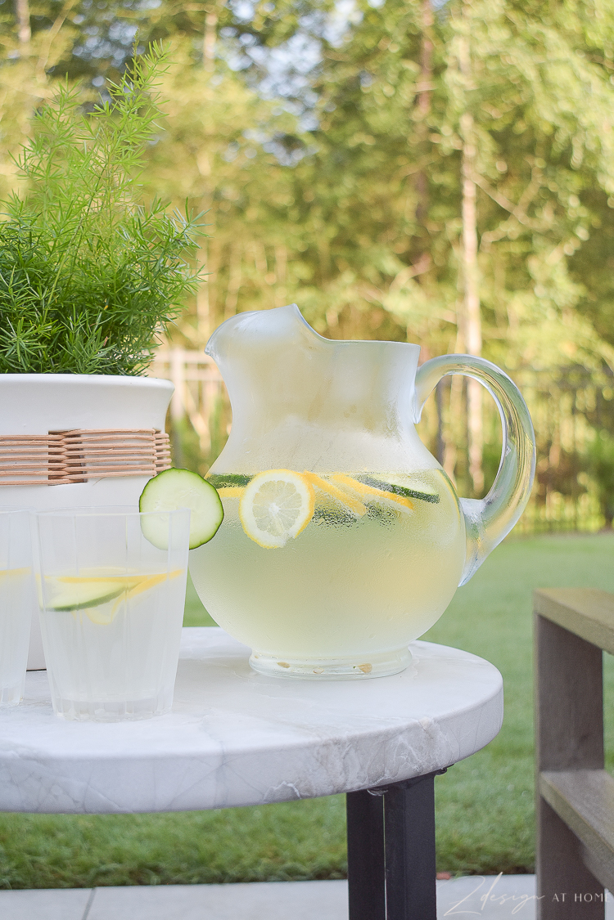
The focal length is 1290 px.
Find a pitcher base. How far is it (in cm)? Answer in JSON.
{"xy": [332, 665], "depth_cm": 81.4}
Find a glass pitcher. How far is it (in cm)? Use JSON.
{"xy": [341, 498], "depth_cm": 79.3}
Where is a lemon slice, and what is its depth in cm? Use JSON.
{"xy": [276, 507], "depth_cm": 79.6}
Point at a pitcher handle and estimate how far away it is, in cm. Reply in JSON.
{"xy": [512, 454], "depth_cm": 86.8}
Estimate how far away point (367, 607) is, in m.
0.792
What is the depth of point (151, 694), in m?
0.743
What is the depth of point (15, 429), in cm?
85.6
